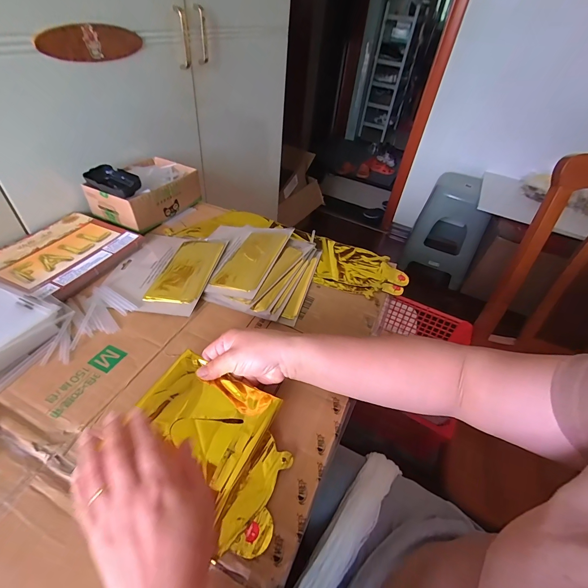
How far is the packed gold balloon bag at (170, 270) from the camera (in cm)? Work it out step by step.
Edge pixels: (101, 297), (226, 242)
Real size ~ 22.5 cm
Apparent size = sqrt((226 - 101)**2 + (297 - 242)**2) = 137 px
Focal length ~ 310 px
Depth = focal length * real size / apparent size = 310 * 22.5 / 137 = 50.9 cm
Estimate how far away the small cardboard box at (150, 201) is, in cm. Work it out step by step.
Edge pixels: (92, 214), (198, 172)
Real size ~ 23.1 cm
Apparent size = sqrt((198 - 92)**2 + (214 - 172)**2) = 114 px
Depth = focal length * real size / apparent size = 310 * 23.1 / 114 = 62.8 cm
